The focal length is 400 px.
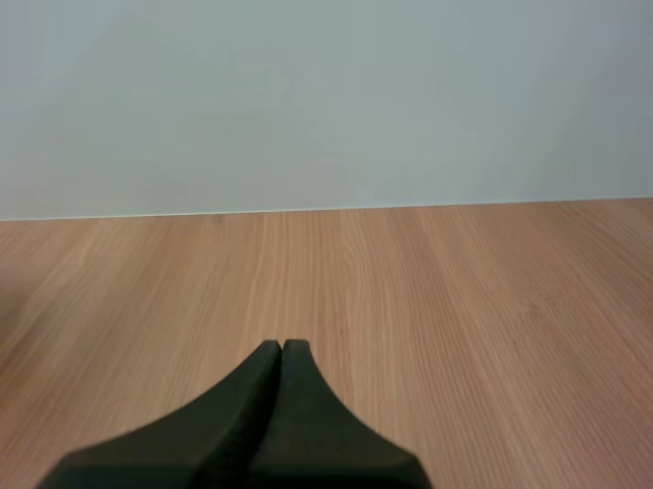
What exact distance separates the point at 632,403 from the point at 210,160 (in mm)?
384

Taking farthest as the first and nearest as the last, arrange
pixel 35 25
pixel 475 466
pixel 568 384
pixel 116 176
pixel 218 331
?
pixel 116 176 → pixel 35 25 → pixel 218 331 → pixel 568 384 → pixel 475 466

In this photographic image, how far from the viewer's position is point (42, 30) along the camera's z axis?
1.058 ft

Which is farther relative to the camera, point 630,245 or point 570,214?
point 570,214

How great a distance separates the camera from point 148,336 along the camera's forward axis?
28.9 centimetres

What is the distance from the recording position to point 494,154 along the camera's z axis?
0.395 meters

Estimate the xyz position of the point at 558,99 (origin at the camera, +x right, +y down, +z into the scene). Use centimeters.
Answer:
(21.3, -13.9, 36.4)

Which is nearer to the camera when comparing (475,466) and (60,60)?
(475,466)

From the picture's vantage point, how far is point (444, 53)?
33.9 centimetres

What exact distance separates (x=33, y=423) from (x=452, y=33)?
0.413m

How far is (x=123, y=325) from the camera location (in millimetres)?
299

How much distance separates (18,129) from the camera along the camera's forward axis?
372 millimetres

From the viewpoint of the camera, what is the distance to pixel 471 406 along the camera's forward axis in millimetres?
236

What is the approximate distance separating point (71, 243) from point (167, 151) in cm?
13.3

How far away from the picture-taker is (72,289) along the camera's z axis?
0.334m

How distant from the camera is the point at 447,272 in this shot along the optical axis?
33.8cm

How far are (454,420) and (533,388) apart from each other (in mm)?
58

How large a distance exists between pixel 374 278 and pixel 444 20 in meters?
0.222

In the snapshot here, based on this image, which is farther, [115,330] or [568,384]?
[115,330]

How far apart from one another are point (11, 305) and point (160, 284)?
0.118 metres

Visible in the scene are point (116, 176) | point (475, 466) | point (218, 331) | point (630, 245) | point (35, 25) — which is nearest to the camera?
point (475, 466)

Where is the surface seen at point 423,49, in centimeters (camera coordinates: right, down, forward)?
(8.1, -17.1, 33.7)

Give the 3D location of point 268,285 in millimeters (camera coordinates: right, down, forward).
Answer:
(-50, 31, 331)
